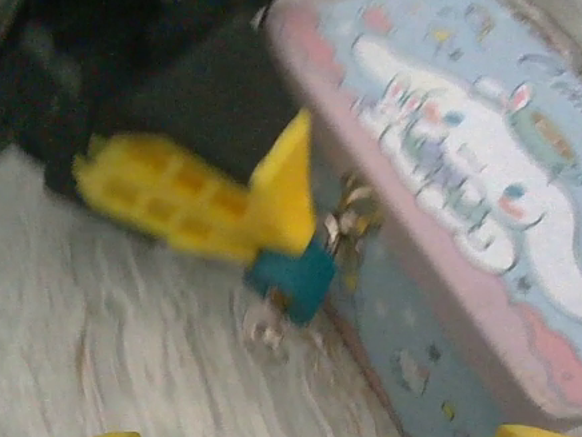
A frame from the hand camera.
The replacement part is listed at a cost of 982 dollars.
Input: What's the depth to the surface at (518, 142)?
Output: 0.19 metres or so.
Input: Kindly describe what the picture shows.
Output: The slightly blurry picture shows a pale blue and pink box decorated with a white cartoon character, next to a yellow piece with rectangular recesses, a yellow pointed piece and a small teal object.
Input: Find out if the cartoon lid seen at (485, 190) is farther than 0.3 metres from the camera
Output: No.
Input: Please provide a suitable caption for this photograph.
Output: A pastel box with a cartoon design rests beside yellow and teal objects.
Input: What's the extra depth of the surface at (527, 151) beyond the point seen at (291, 281)?
Output: by 0.03 metres
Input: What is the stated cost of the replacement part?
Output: 982 dollars
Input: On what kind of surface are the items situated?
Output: The items are on a pale, streaked surface.
Input: Give me the difference in range between the surface at (31, 298) and the surface at (123, 134), the first being farther.
Output: The surface at (31, 298) is 0.07 metres farther back.
